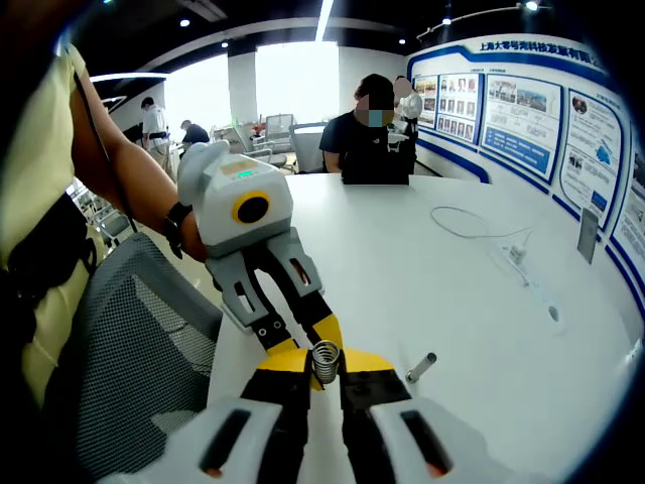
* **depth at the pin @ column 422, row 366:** 17.0 cm.
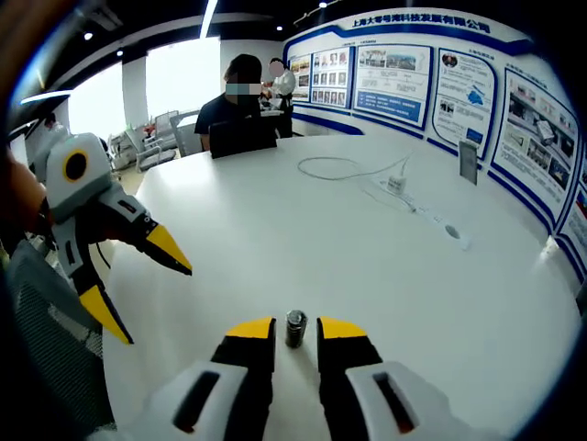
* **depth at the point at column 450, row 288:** 19.8 cm.
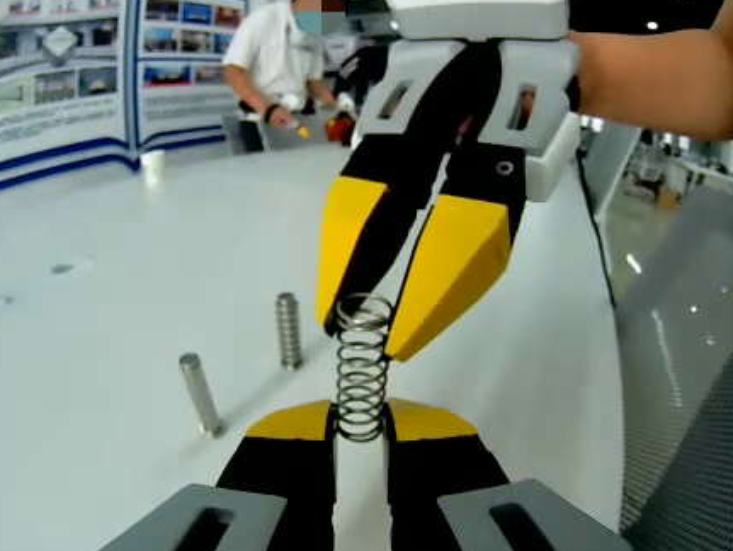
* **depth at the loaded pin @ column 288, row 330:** 23.8 cm.
